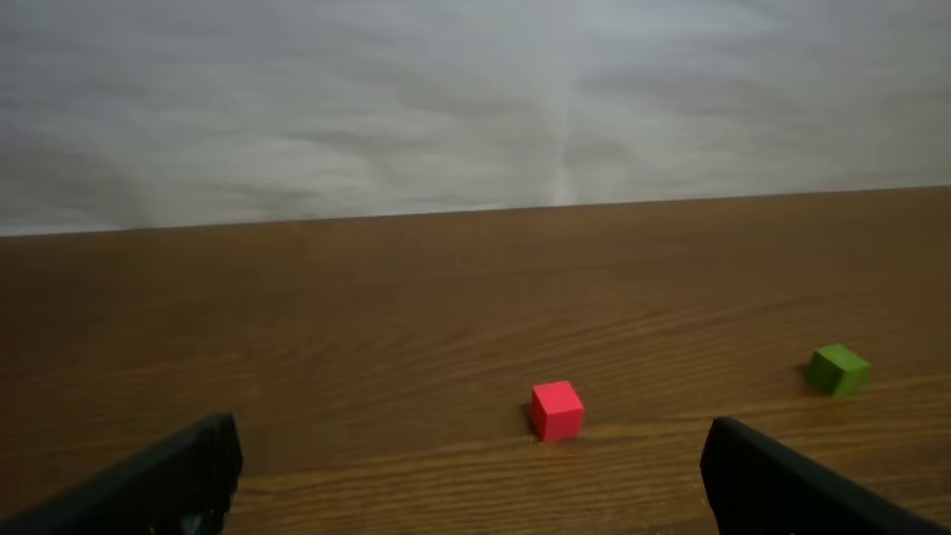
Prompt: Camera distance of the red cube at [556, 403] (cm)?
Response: about 31 cm

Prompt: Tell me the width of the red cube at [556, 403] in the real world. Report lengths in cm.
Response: about 3 cm

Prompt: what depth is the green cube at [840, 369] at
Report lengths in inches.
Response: about 14 in

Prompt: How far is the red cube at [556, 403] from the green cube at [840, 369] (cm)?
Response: about 22 cm

